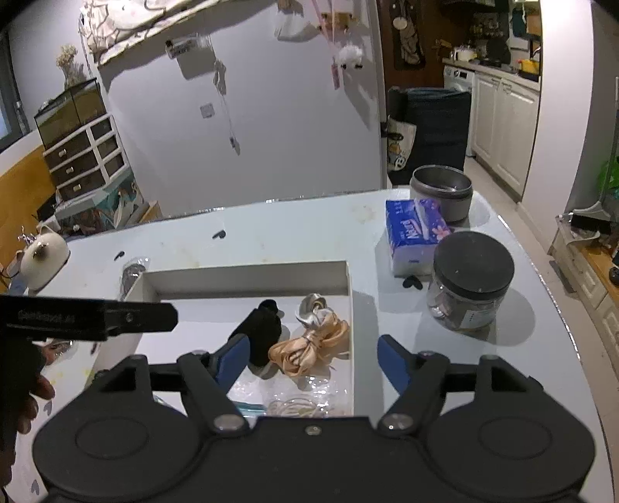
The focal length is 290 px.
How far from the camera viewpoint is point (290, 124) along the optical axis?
1.02m

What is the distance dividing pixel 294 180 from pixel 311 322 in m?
0.99

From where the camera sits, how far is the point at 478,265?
0.909ft

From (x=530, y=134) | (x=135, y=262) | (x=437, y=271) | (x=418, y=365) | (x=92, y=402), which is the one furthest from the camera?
(x=530, y=134)

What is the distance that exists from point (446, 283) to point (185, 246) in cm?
45.8

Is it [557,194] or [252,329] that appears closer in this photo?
[252,329]

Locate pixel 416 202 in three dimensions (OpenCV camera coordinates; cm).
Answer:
(15.0, -9.8, 40.1)

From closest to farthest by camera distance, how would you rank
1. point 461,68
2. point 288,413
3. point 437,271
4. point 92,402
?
1. point 92,402
2. point 288,413
3. point 437,271
4. point 461,68

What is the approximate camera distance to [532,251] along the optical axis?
1356 mm

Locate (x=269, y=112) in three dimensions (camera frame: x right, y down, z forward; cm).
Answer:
(-18.1, -60.7, 98.7)

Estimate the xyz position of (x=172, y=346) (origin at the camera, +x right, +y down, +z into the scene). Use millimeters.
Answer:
(-195, 105, 347)

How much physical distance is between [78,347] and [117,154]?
103.9cm

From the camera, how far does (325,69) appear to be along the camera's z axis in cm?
86.3

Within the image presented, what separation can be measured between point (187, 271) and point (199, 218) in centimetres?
23.7

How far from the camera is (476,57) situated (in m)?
1.76

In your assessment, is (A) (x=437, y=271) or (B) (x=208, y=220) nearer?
(A) (x=437, y=271)

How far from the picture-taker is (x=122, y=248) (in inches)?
21.93

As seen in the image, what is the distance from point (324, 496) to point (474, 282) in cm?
28.0

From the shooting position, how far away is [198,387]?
6.8 cm

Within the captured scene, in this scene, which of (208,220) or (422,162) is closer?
(208,220)

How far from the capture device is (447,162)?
1156mm

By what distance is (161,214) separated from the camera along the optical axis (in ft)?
4.29

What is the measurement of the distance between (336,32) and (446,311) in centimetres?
97.5
